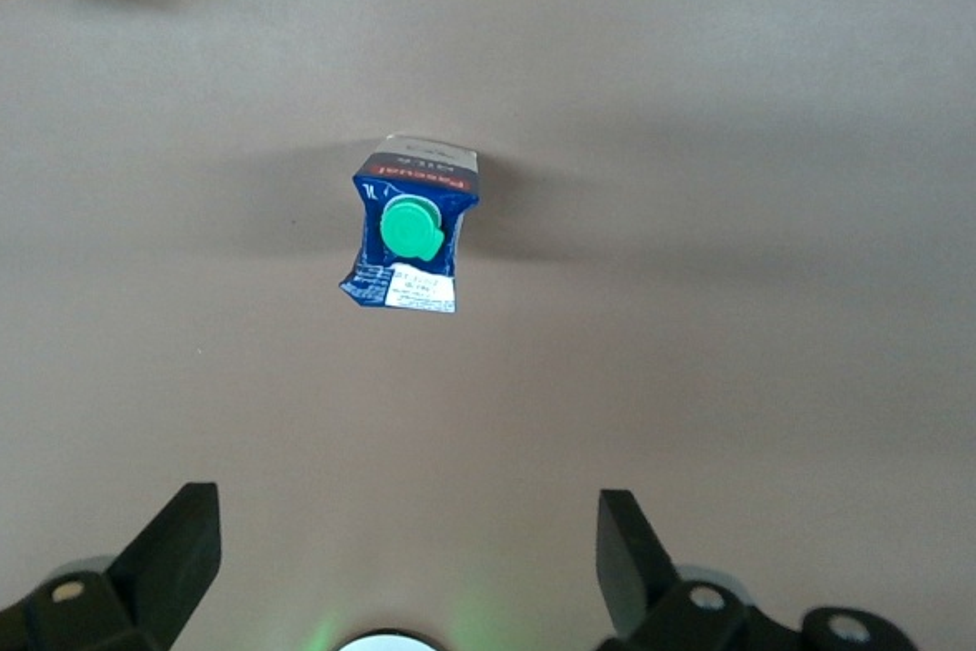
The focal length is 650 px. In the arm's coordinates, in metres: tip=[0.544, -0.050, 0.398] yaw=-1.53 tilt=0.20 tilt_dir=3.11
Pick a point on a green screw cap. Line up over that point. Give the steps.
Green screw cap: at (409, 228)
Going straight down, the gripper lands at: (435, 289)
Error right in the image ~ -0.014 m
Error up in the image ~ 0.036 m
Image right, in the arm's axes = (cos(yaw), sin(yaw)) = (cos(-1.53), sin(-1.53)) = (0.041, -0.999)
Image up, in the arm's axes = (-sin(yaw), cos(yaw)) = (0.999, 0.041)
Move = error right * image right + error up * image up = -0.014 * (0.041, -0.999) + 0.036 * (0.999, 0.041) = (0.035, 0.015) m
New position = tip + move = (0.544, -0.050) + (0.035, 0.015) = (0.579, -0.035) m
Distance to move = sqrt(0.035**2 + 0.015**2) = 0.038 m
Lined up to begin with (within 0.02 m)? 0.038 >= 0.02, so no
